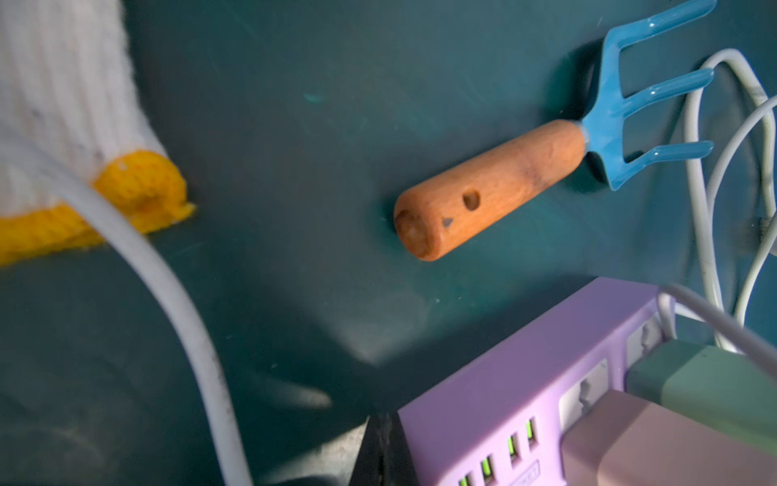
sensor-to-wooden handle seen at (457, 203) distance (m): 0.08
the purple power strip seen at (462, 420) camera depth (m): 0.09
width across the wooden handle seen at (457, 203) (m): 0.02
